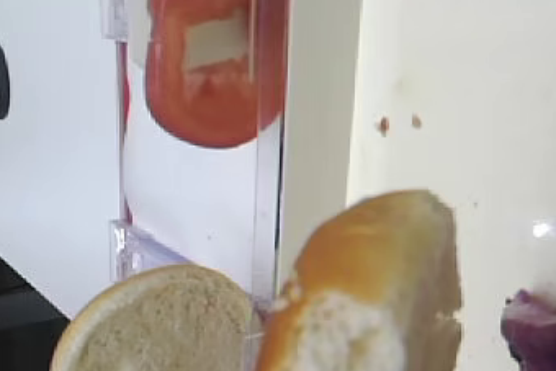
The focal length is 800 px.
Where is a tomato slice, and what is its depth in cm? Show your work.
Location: (211, 105)
Opposite edges: (153, 21), (285, 26)
Size in the image = √((285 − 153)² + (26 − 21)²) = 132 px
Actual size ≈ 4.5 cm
Distance = focal length × actual size ÷ size in the image = 800 × 4.5 ÷ 132 = 27.3 cm
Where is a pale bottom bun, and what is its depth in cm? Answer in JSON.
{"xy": [146, 368], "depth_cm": 31.6}
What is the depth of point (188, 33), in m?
0.277
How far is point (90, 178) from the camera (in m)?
0.481
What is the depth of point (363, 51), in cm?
27.3
